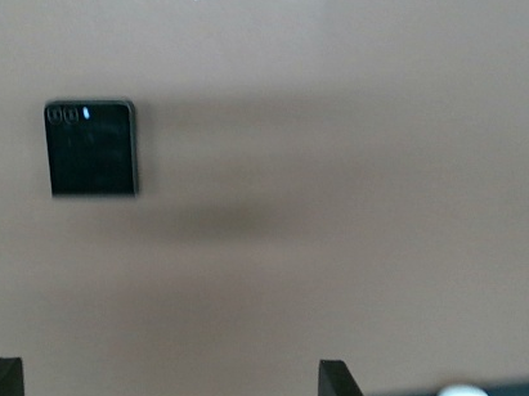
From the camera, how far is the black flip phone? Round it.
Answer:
42 cm
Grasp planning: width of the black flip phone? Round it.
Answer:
8 cm
